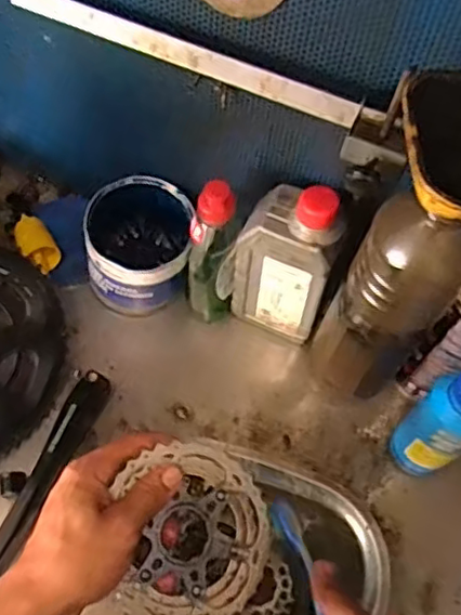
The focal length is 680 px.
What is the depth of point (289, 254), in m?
0.557
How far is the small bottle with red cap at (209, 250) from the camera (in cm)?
60.6
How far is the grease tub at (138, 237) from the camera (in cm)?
65.7
